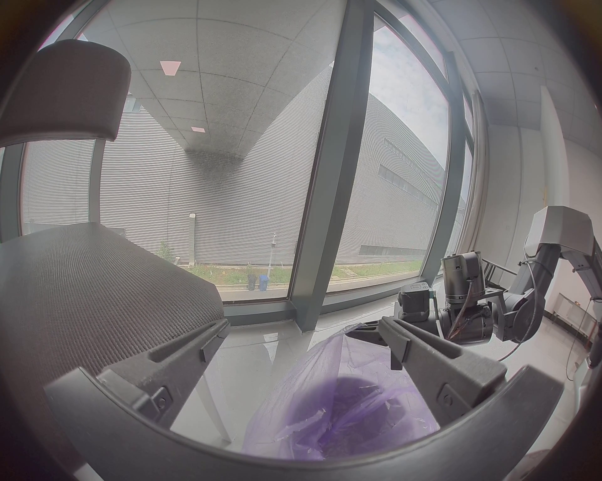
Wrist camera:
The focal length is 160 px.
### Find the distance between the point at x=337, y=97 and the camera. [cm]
Somewhere near 49.6cm.

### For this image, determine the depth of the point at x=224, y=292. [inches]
Roughly 24.0in.

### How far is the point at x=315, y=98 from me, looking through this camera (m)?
0.527m, roughly.

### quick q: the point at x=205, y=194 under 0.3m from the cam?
No.

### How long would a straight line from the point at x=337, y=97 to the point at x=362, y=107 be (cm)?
roughly 12.9cm

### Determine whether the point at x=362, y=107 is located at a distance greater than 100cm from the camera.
No.

